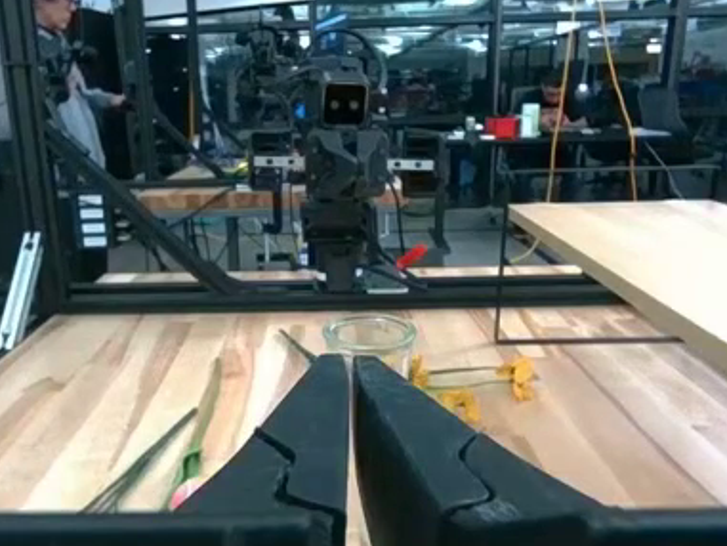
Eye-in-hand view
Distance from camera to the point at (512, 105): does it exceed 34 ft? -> No
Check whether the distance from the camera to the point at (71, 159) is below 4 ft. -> Yes
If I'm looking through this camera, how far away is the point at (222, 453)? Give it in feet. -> 1.5 ft
